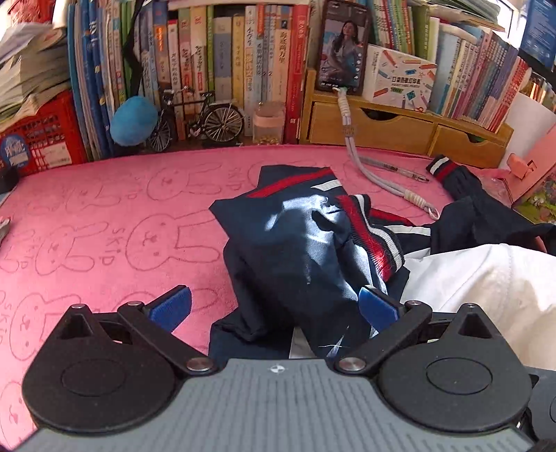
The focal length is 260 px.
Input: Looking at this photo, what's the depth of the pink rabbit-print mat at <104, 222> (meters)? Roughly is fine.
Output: ~0.26 metres
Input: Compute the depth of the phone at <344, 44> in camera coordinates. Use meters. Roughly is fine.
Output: ~0.33 metres
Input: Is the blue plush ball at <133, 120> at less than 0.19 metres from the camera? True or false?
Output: False
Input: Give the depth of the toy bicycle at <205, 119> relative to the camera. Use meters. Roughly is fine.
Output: ~0.37 metres
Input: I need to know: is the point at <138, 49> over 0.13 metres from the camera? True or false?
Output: True
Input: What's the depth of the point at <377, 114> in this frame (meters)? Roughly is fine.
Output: ~0.38 metres
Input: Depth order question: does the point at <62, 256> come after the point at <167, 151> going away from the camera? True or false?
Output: False
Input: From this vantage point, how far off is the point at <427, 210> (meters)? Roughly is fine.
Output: ~0.31 metres
